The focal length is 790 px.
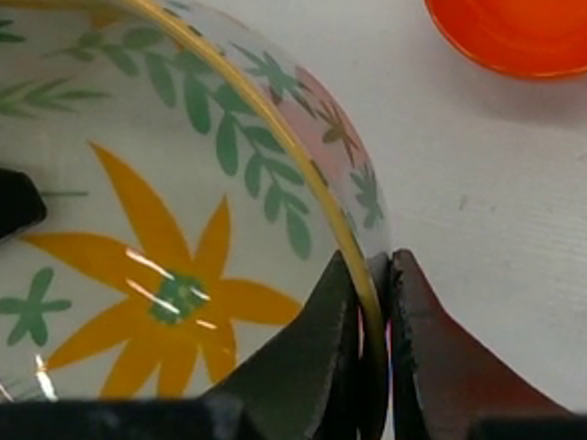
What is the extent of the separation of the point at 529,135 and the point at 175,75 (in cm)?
23.6

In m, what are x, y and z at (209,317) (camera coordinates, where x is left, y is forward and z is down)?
(0.019, 0.191, 0.023)

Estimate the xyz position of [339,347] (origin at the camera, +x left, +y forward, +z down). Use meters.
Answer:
(-0.006, 0.101, 0.016)

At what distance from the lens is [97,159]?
18.7cm

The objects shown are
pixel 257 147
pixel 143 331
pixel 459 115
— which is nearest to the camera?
pixel 257 147

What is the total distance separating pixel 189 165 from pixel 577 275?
0.734 feet

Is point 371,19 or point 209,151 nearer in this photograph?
point 209,151

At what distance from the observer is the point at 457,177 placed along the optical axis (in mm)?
371

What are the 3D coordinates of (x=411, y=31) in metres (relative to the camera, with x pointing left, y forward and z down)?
(-0.060, 0.392, -0.096)

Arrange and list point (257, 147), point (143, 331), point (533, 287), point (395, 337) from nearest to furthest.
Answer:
1. point (395, 337)
2. point (257, 147)
3. point (143, 331)
4. point (533, 287)

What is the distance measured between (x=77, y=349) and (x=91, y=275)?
1.7 cm

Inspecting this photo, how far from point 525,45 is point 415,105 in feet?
0.212

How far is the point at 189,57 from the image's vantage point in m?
0.164

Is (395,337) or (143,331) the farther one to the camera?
(143,331)

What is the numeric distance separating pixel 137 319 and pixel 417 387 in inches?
4.71

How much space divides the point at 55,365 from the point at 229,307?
42 millimetres

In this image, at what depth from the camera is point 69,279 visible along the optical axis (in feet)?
0.635

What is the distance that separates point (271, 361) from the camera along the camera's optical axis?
0.320 ft

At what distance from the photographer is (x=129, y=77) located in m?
0.174

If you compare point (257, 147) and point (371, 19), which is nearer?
point (257, 147)

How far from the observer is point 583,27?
0.337 metres

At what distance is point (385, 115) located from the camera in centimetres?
38.9

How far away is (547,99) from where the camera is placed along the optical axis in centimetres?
36.1
